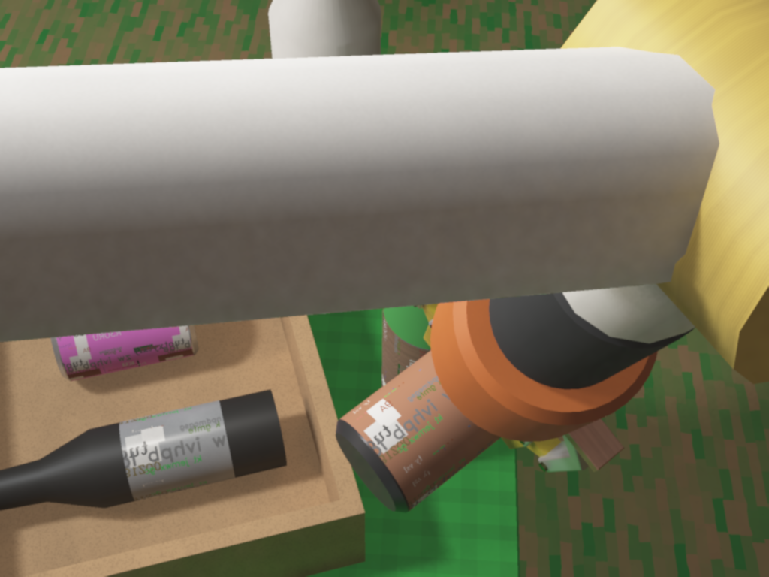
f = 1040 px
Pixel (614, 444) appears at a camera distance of 16.3 inches.
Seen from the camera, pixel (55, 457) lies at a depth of 30.0 inches.
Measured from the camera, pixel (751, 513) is 63.8 inches away.
